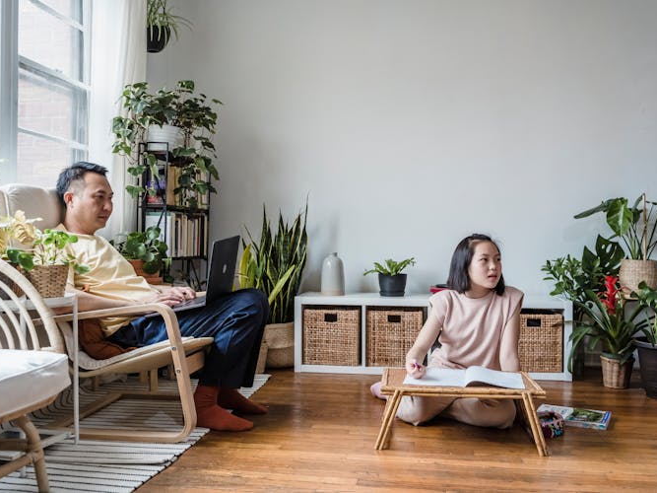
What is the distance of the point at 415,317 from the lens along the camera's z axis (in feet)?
11.9

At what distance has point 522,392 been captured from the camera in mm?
2177

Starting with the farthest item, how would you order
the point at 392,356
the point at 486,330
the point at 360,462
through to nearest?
the point at 392,356
the point at 486,330
the point at 360,462

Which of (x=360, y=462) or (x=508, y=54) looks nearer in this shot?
(x=360, y=462)

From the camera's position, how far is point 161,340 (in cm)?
253

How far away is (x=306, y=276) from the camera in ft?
13.8

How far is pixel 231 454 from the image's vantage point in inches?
89.3

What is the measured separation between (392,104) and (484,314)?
6.36 ft

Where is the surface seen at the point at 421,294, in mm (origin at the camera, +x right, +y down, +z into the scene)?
(583, 301, 3985)

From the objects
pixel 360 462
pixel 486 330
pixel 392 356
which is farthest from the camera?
pixel 392 356

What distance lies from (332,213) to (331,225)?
8cm

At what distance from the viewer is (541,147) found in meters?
3.96

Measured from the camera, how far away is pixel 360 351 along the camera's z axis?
3.71 metres

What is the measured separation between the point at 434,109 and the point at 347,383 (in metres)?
1.82

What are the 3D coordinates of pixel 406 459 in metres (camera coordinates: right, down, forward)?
(0.27, 0.74, 2.20)

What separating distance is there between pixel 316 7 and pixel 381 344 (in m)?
2.22

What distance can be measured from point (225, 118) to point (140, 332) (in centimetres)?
205

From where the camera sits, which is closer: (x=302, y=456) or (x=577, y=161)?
(x=302, y=456)

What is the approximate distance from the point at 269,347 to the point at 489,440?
164cm

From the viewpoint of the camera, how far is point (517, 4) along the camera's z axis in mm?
3973

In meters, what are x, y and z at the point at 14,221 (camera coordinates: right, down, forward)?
(-1.03, -0.08, 2.10)

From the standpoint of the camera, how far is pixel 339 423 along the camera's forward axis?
8.73 ft

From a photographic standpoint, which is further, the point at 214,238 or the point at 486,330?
the point at 214,238
